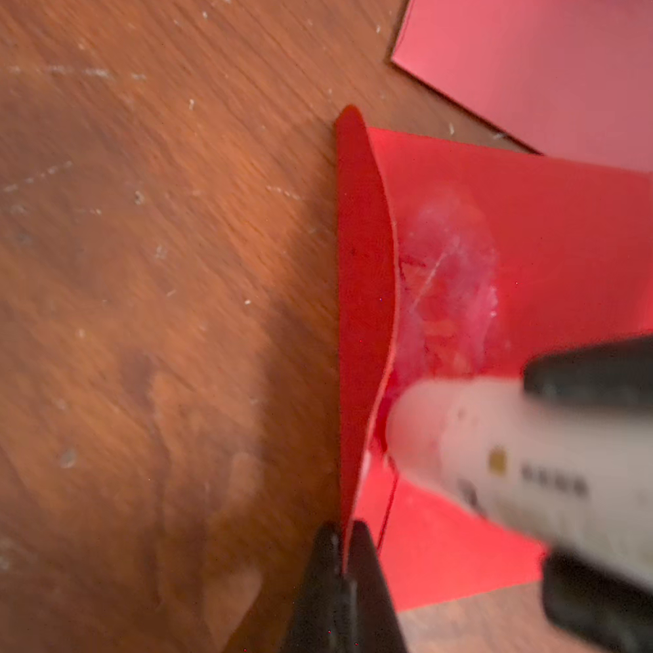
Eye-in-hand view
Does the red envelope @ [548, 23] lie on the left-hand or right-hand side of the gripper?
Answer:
right
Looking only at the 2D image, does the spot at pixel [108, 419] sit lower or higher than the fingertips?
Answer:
higher
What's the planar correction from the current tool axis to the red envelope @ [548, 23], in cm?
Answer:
right: 6.7cm, then up: 9.5cm
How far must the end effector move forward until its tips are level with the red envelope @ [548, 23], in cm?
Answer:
around 10.5cm
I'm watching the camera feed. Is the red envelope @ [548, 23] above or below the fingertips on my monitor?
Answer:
above
